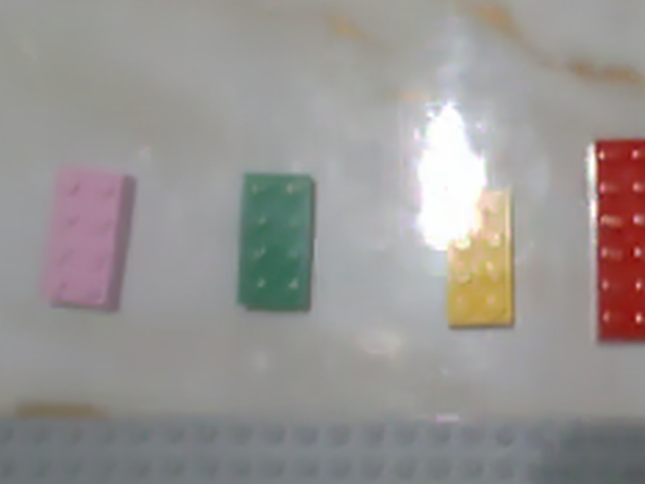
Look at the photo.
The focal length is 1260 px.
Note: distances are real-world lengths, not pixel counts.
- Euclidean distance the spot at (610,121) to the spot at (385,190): 5.8 centimetres
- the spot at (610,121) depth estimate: 30.5 centimetres
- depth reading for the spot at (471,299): 29.8 centimetres
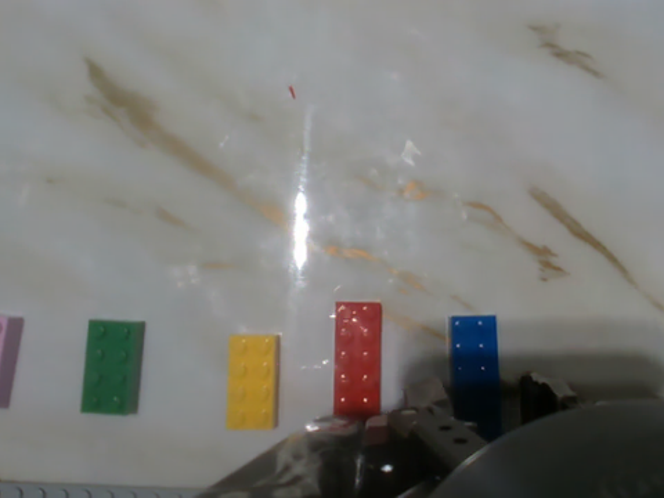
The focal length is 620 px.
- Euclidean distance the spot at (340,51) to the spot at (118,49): 8.3 centimetres
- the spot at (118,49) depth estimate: 24.0 centimetres
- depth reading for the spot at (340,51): 23.4 centimetres
